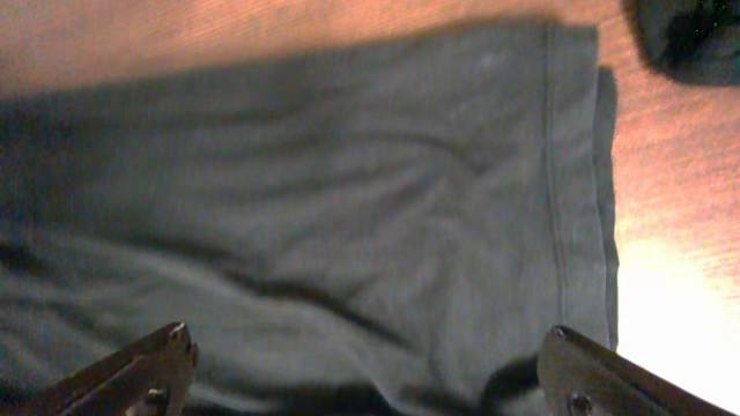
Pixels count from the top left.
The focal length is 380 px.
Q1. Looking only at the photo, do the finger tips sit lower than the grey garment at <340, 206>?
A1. Yes.

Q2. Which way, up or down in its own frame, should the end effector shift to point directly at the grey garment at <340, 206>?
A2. Down.

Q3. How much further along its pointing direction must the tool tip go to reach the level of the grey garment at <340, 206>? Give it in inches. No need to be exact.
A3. 5 in.

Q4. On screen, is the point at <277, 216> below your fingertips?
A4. No.

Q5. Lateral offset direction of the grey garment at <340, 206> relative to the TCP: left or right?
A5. Left.

